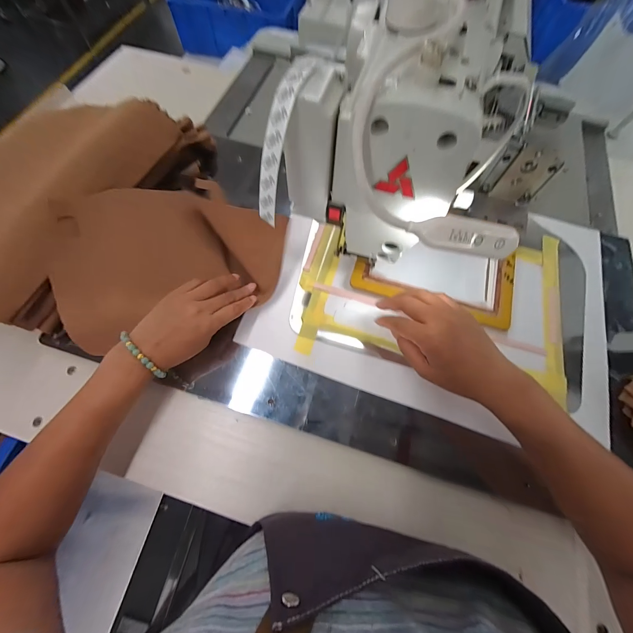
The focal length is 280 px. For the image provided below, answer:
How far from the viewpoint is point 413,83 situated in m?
0.195

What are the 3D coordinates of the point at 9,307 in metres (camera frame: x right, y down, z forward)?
(-0.367, -0.011, 0.335)

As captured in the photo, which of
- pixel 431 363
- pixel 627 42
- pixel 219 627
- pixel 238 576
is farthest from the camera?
pixel 627 42

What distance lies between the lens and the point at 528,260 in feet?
1.506

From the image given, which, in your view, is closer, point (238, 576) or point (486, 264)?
point (238, 576)

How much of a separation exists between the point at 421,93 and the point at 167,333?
318 mm

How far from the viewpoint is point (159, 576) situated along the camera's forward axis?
515 mm

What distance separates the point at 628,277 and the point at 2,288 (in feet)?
2.883

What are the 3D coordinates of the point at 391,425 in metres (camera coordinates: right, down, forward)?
(0.095, 0.137, 0.355)

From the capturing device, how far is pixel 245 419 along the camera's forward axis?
0.359 m

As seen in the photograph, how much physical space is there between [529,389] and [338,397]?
204 mm

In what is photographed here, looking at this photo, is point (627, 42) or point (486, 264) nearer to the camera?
point (486, 264)

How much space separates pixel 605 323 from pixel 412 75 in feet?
1.485

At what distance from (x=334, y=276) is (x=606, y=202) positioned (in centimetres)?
55.0

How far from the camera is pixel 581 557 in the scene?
321 millimetres

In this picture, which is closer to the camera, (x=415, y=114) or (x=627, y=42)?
(x=415, y=114)

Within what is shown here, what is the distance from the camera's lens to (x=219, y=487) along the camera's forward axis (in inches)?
13.12

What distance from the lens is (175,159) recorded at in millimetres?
458

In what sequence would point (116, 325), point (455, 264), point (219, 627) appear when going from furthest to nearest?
point (455, 264)
point (116, 325)
point (219, 627)

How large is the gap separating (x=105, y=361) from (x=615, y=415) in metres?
0.618

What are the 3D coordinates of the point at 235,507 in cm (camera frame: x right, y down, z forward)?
(-9.4, 22.2, 32.6)

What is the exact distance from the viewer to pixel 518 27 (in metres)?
0.550

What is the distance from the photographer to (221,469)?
341 mm
